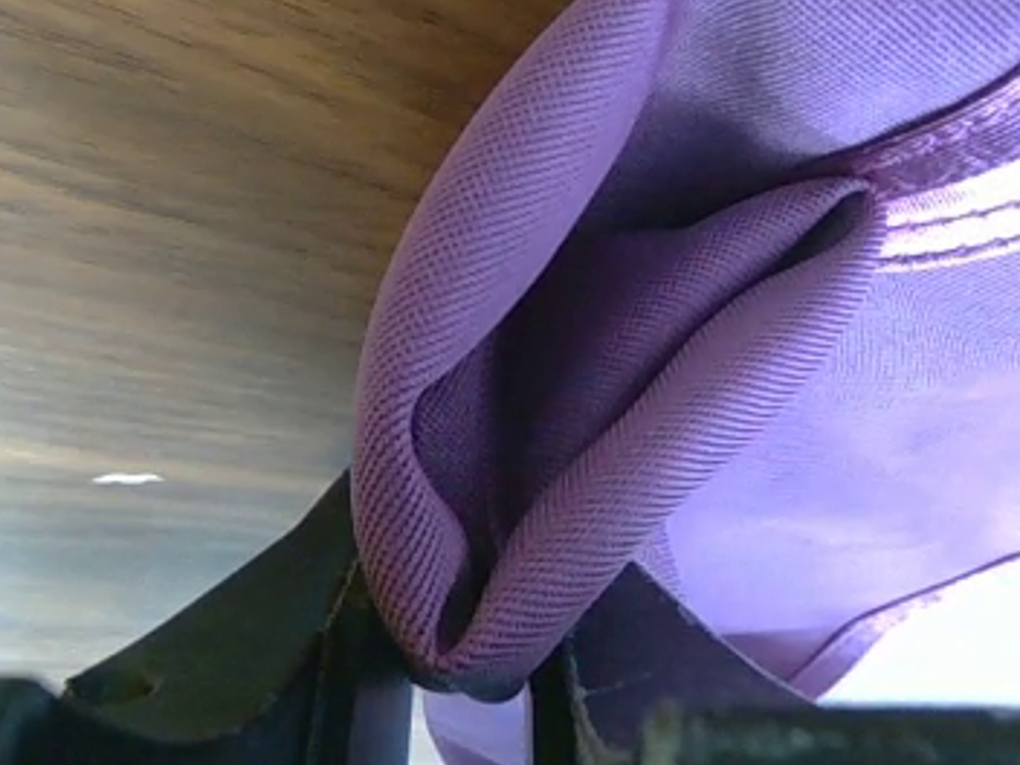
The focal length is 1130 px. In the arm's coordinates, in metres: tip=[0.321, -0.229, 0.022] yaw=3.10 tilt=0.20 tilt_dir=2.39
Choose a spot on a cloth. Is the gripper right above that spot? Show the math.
Cloth: pixel (917, 224)
Where the gripper would land: (464, 398)
Gap right in the image ≈ 0.050 m
Gap up in the image ≈ 0.037 m
Image right, in the arm's axes = (cos(yaw), sin(yaw)) = (cos(3.10), sin(3.10)) = (-0.999, 0.042)
Image up, in the arm's axes = (-sin(yaw), cos(yaw)) = (-0.042, -0.999)
Move = gap right · image right + gap up · image up = 0.050 · (-0.999, 0.042) + 0.037 · (-0.042, -0.999) = (-0.052, -0.035) m
New position = tip + move = (0.321, -0.229) + (-0.052, -0.035) = (0.269, -0.264) m
Length of the move = √((-0.052)² + (-0.035)²) = 0.063 m
Lined up (within 0.02 m)? 0.063 ≥ 0.02, so no
